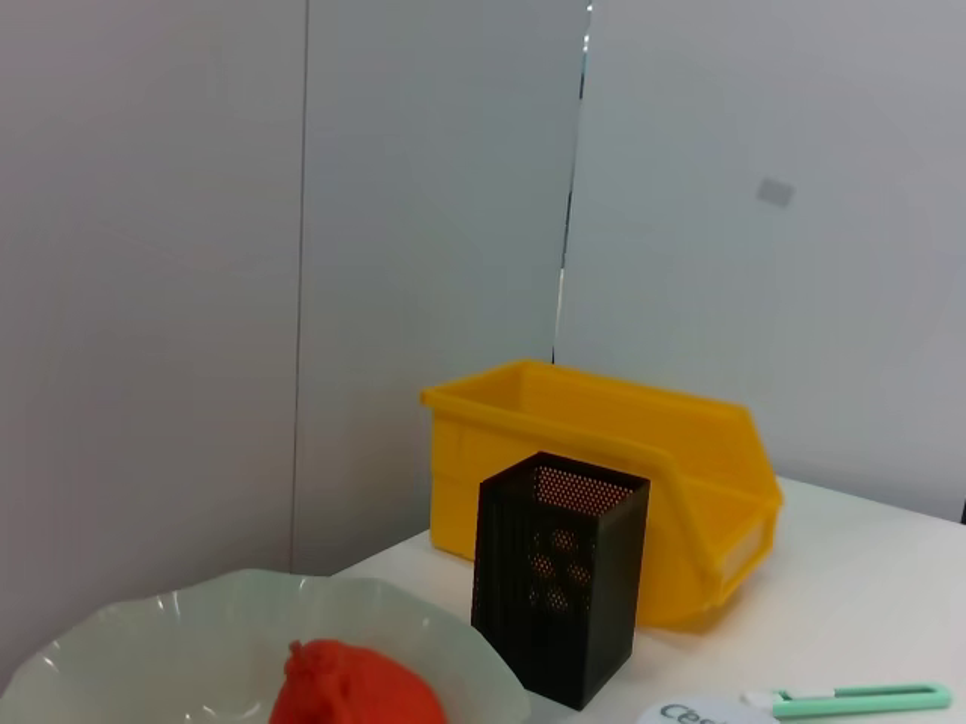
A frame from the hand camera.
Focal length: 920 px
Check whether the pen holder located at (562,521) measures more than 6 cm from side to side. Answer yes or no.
yes
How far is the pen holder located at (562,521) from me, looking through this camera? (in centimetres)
46.1 cm, roughly.
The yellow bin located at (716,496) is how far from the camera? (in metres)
Looks like 0.644 m.
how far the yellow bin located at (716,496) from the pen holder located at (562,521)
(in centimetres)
Best guess: 22.2 cm.
